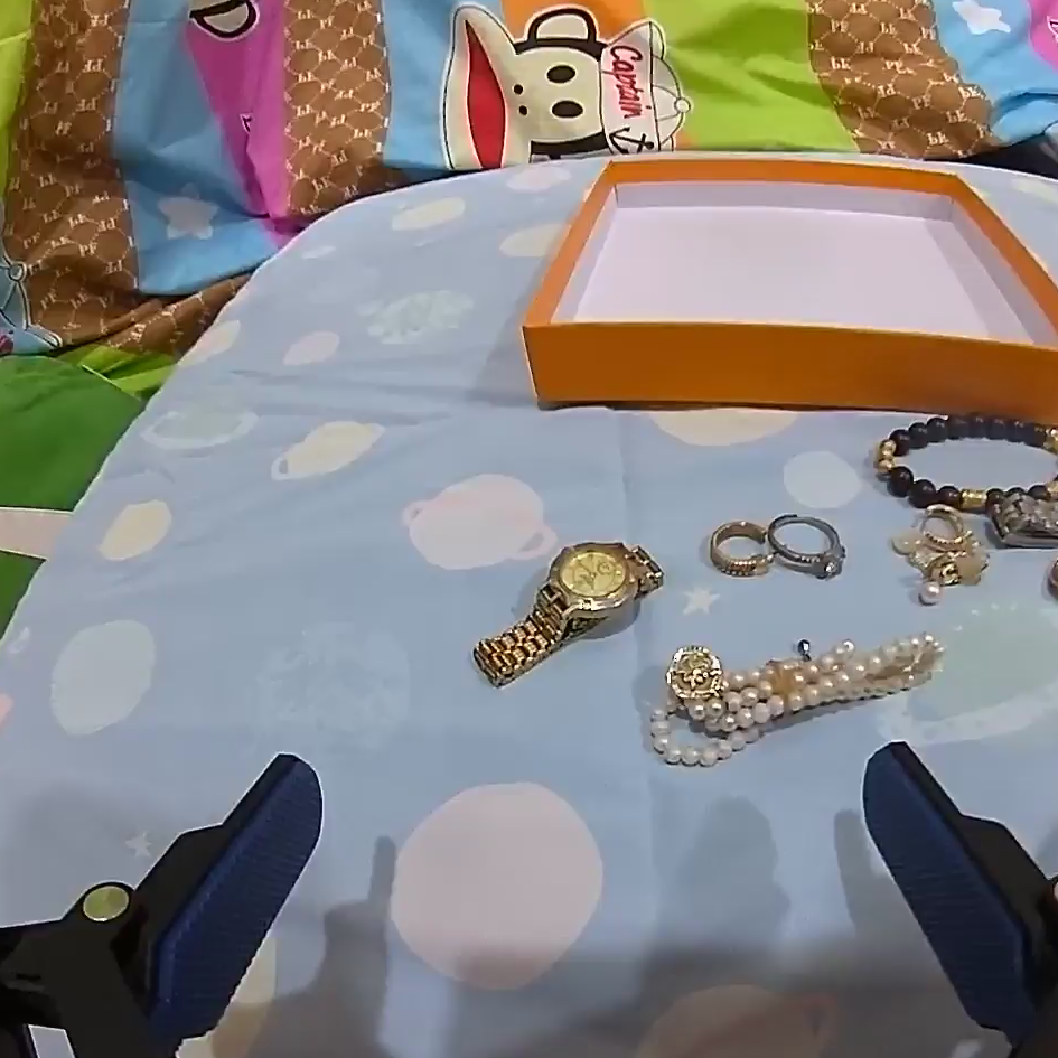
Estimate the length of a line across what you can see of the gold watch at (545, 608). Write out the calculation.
True size ≈ 5.2 cm
Endpoints: (473, 655), (641, 548)
Size in the image = sqrt((641 - 473)^2 + (655 - 548)^2) = 199 px
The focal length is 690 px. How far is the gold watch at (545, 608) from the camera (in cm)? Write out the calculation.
Distance = focal length * true size / size in the image = 690 * 5.2 / 199 = 18.0 cm
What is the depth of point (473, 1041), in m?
0.113
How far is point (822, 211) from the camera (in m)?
0.345
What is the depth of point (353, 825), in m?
0.148
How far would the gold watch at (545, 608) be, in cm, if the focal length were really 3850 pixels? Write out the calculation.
Distance = focal length * true size / size in the image = 3850 * 5.2 / 199 = 100.6 cm
